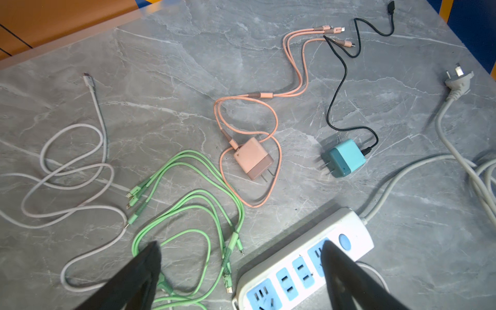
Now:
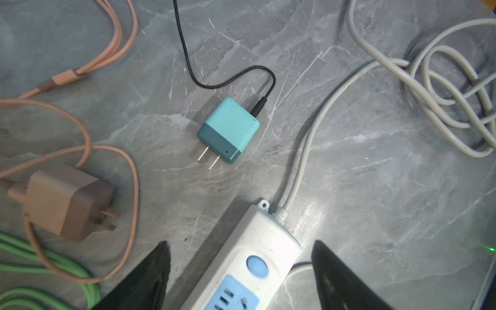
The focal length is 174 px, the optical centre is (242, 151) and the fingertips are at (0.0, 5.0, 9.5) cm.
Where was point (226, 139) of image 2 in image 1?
[345, 162]
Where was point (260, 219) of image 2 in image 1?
[354, 215]
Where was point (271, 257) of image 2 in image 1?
[354, 241]
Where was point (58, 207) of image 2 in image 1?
[255, 158]
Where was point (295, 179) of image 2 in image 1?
[375, 206]
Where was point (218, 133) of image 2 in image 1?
[341, 156]
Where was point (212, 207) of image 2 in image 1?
[316, 198]
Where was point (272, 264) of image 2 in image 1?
[354, 245]
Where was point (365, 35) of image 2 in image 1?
[446, 135]
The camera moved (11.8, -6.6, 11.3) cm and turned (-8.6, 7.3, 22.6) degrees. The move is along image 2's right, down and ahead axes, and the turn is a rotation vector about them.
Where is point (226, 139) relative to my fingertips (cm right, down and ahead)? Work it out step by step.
Match in image 1: (345, 162)
Lens distortion: small
Corrected for the turn = (345, 162) rotated by (8.6, -7.3, -22.6) degrees = (311, 102)
Parallax in x = 311 - 226 = 85 px
Pixels from centre = 311 - 242 = 69 px
Depth = (focal length × move right - pixels from centre × move ahead) / parallax = (174 × 11.8 - 69 × 11.3) / 85 = (2053.2 - 779.7) / 85 = 1273.5 / 85 = 15.0 cm
Right of the camera = (x - centre x) × depth / focal length = (226 - 242) × 15.0 / 174 = -1.4 cm
Down from the camera = (y - centre y) × depth / focal length = (139 - 151) × 15.0 / 174 = -1.0 cm
From the fingertips = (right, down, depth) - fingertips = (-1.4, -1.0, 15.0) - (0.0, 5.0, 9.5) = (-1.4, -6.0, 5.5) cm
Between the fingers? no
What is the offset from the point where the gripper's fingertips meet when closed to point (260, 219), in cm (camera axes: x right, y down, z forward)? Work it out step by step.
Match in image 1: (354, 215)
Lens distortion: small
Corrected for the turn = (354, 215) rotated by (8.6, -7.3, -22.6) degrees = (332, 145)
Parallax in y = 145 - 219 = -74 px
Pixels from centre = 145 - 151 = -6 px
Depth = (focal length × move down - pixels from centre × move ahead) / parallax = (174 × (-6.6) - (-6) × 11.3) / (-74) = (-1148.4 - (-67.8)) / (-74) = -1080.6 / (-74) = 14.6 cm
Right of the camera ≈ 1.5 cm
Down from the camera ≈ 5.3 cm
From the fingertips = (right, down, depth) - fingertips = (1.5, 5.3, 14.6) - (0.0, 5.0, 9.5) = (1.5, 0.3, 5.1) cm
Between the fingers? no
